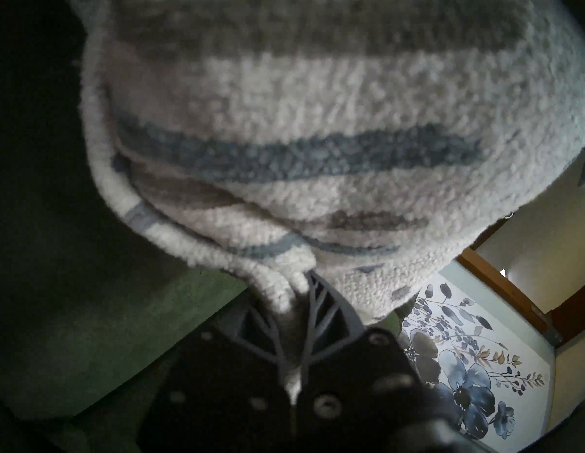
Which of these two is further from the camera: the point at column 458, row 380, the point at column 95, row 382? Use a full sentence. Comparing the point at column 458, row 380 with the point at column 95, row 382, the object at greater depth is the point at column 458, row 380.
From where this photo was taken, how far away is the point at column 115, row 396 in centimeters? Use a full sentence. The camera sees the point at column 115, row 396 at a depth of 33.2cm.
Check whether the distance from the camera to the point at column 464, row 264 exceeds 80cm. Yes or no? yes
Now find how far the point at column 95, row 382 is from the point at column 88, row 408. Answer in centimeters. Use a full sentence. The Euclidean distance from the point at column 88, row 408 to the point at column 95, row 382 measures 7.8cm.
